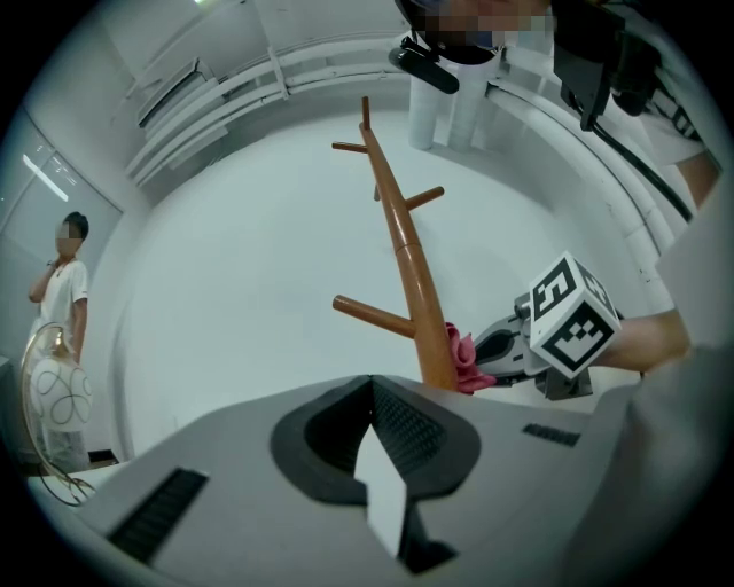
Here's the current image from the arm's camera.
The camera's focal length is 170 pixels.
Please compare point x=461, y=312 and point x=295, y=241 and say which is nearer to the camera.
(A) point x=295, y=241
(B) point x=461, y=312
=> B
i need the depth for point x=410, y=346
(A) 0.73 metres
(B) 1.36 metres
(C) 0.39 metres
(D) 2.56 metres
=> C
does point x=428, y=257 exceed 0.27 metres in distance from the camera
(A) No
(B) Yes
=> B
